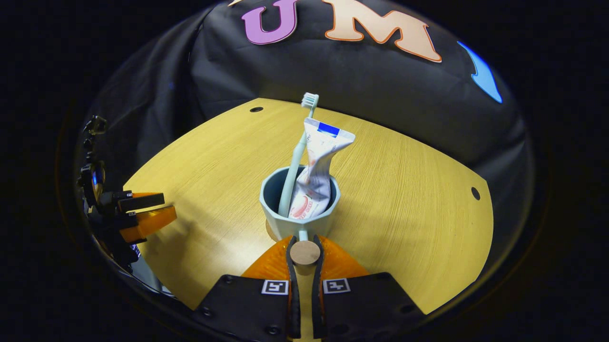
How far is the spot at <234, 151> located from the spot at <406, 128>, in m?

About 0.553 m.

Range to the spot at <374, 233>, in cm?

About 22.2 cm.

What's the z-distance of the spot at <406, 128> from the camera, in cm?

About 41.2 cm.

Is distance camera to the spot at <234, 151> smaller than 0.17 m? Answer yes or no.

No.

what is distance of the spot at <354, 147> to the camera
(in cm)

About 38.7 cm.

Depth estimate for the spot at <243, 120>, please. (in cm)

About 51.8 cm.

